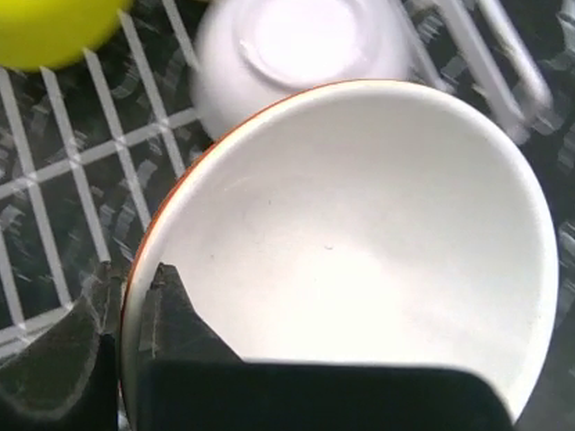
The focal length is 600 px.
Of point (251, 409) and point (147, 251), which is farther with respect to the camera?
point (147, 251)

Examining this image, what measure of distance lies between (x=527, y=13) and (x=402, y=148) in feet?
0.889

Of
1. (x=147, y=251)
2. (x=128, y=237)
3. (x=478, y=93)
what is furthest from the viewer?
(x=478, y=93)

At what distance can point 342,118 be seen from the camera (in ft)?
0.486

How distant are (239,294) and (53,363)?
0.287 ft

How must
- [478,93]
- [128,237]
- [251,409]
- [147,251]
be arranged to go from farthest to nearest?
[478,93] > [128,237] > [147,251] > [251,409]

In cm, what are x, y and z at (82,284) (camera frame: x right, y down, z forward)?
(-12.0, 4.1, 34.0)

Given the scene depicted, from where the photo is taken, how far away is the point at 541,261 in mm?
163

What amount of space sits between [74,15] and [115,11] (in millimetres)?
28

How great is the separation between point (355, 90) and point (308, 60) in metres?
0.131

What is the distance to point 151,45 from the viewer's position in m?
0.373

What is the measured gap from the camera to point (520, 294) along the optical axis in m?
0.167

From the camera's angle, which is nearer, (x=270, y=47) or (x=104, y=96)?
(x=270, y=47)

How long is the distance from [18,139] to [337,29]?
213 mm

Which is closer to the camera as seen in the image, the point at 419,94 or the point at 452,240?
the point at 419,94

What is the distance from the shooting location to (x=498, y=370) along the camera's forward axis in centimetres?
16.9

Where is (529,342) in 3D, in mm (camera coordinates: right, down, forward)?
(60, 32, 166)

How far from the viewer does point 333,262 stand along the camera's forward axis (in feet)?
0.570

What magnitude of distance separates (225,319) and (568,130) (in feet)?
0.915

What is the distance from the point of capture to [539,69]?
14.84 inches

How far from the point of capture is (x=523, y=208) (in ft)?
0.526

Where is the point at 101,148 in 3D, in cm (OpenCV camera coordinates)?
(-11.5, -4.1, 35.8)

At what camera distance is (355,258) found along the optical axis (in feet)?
0.574
